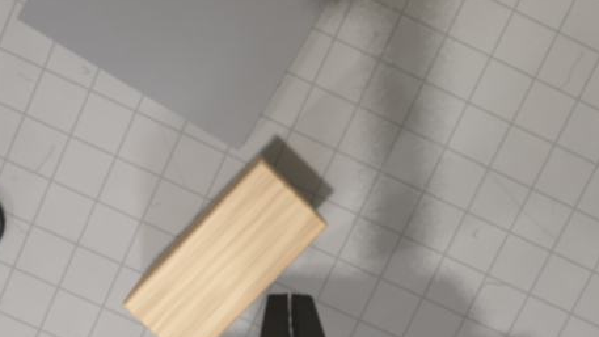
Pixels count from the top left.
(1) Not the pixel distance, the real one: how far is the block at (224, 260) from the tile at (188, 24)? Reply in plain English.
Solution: The block at (224, 260) and the tile at (188, 24) sit about 6.3 cm from each other.
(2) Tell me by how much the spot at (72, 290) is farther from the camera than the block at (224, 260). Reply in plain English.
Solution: In this image, the spot at (72, 290) is behind the block at (224, 260) by roughly 2.4 cm.
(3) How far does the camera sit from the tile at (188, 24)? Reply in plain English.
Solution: The distance from the camera to the tile at (188, 24) is 15.2 cm.
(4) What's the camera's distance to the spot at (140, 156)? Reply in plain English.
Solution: Relative to the camera, the spot at (140, 156) sits at a depth of 16.1 cm.
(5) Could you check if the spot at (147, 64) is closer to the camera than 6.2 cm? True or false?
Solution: False
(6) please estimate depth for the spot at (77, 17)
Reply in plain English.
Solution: The distance from the camera to the spot at (77, 17) comes out to 14.9 cm.
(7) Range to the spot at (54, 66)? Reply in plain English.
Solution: The camera is separated from the spot at (54, 66) by 15.7 cm.
